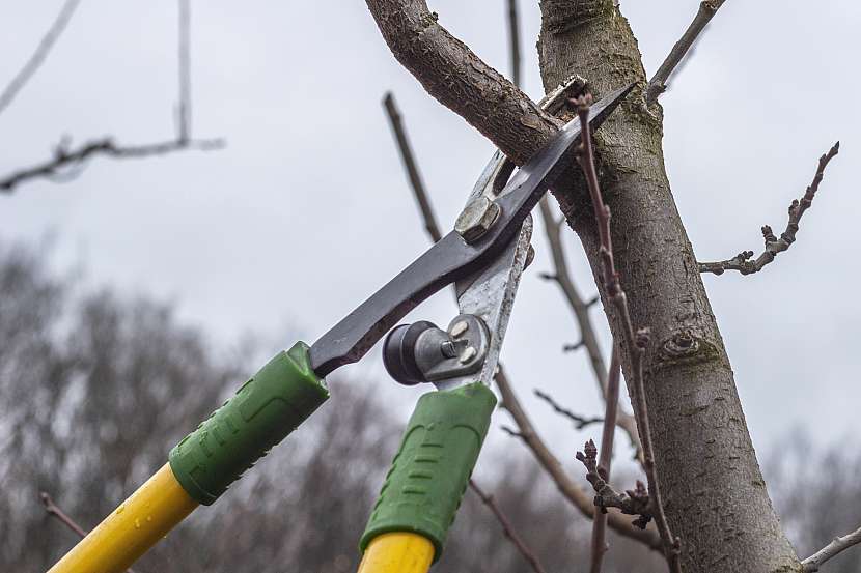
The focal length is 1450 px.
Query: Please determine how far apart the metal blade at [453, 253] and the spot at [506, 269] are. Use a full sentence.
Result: distance from the metal blade at [453, 253] to the spot at [506, 269] is roughly 3.1 centimetres
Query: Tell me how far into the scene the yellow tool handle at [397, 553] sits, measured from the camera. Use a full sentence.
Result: The estimated depth of the yellow tool handle at [397, 553] from the camera is 55.4 centimetres.
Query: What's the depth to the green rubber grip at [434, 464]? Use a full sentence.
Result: From the look of it, the green rubber grip at [434, 464] is 57.7 centimetres from the camera.
